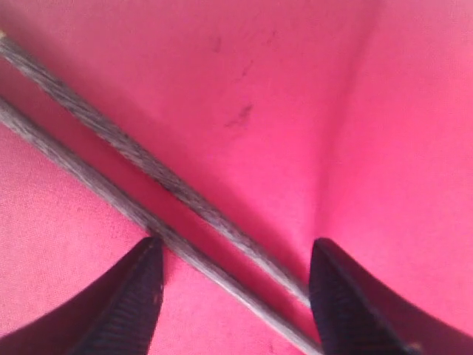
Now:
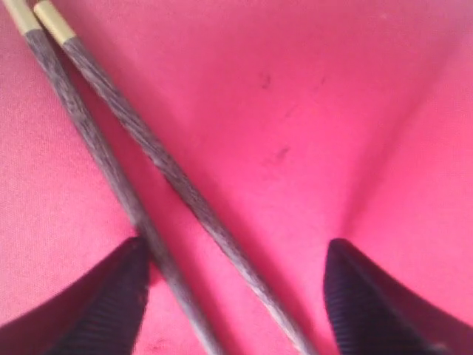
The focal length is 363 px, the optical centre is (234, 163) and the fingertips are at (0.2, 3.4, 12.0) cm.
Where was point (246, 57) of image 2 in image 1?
[194, 24]
